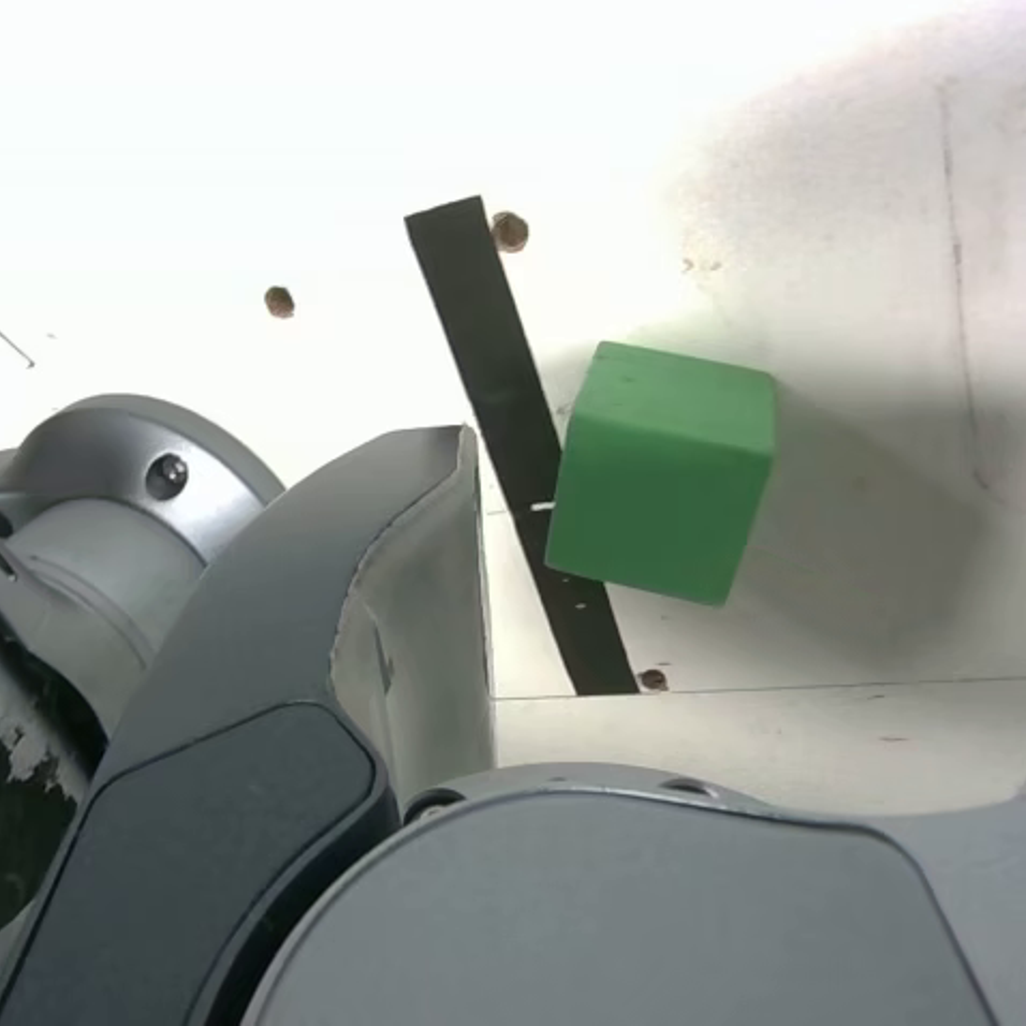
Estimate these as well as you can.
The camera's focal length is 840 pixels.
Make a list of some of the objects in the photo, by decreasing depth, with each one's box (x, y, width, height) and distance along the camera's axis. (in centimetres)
black tape strip: [406, 197, 231, 498]; 19.5 cm
green cube: [547, 343, 228, 262]; 16.5 cm

